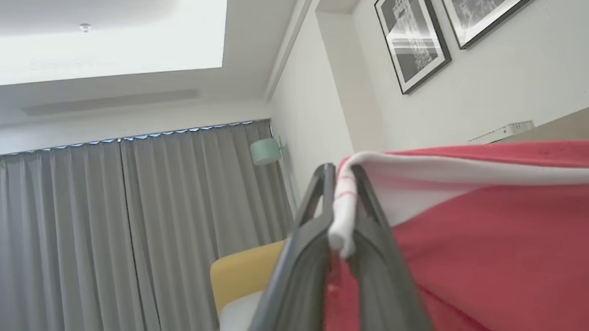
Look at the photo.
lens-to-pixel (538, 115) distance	3.8 ft
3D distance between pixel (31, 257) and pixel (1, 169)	2.8 ft
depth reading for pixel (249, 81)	11.8 ft
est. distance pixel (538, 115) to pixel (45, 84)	11.3 ft
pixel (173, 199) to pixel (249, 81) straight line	4.7 ft
